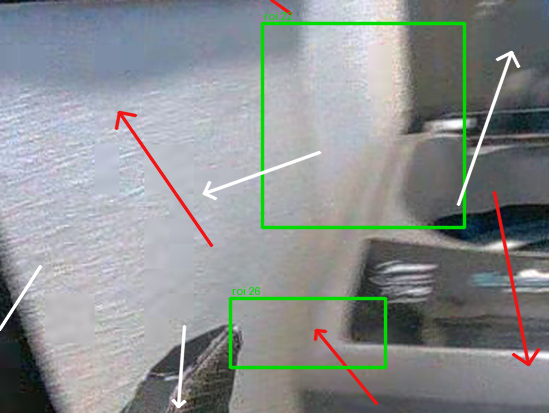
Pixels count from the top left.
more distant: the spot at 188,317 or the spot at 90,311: spot at 188,317
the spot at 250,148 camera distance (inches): 26
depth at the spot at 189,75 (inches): 21
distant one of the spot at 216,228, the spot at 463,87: spot at 463,87
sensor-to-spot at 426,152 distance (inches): 25
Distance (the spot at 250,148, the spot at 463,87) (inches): 9
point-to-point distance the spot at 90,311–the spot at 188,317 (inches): 5
